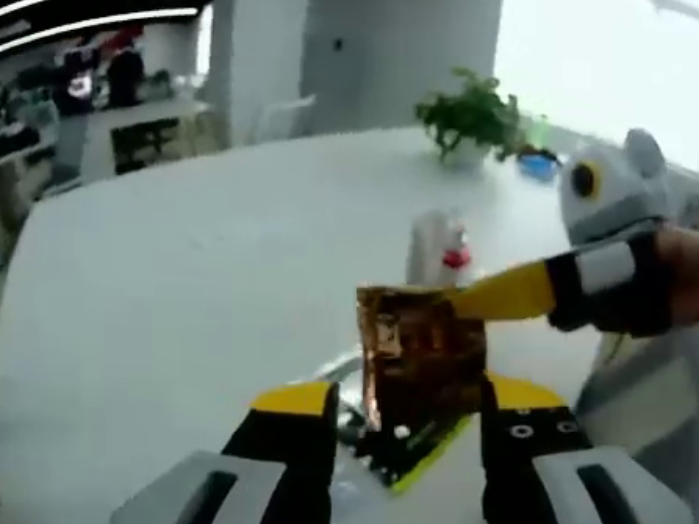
**Question:** the depth at the surface at <419, 513>?
**Answer:** roughly 228 mm

**Question:** the depth at the surface at <435, 379>?
**Answer:** roughly 127 mm

**Question:** the depth at the surface at <532, 251>?
**Answer:** roughly 619 mm

**Question:** the depth at the surface at <501, 394>?
**Answer:** roughly 89 mm

**Question:** the depth at the surface at <304, 227>?
**Answer:** roughly 650 mm

**Question:** the depth at the surface at <491, 132>?
**Answer:** roughly 912 mm

**Question:** Find the real distance, not the image one, between the surface at <604, 168> and the surface at <435, 379>.
**Answer:** roughly 172 mm

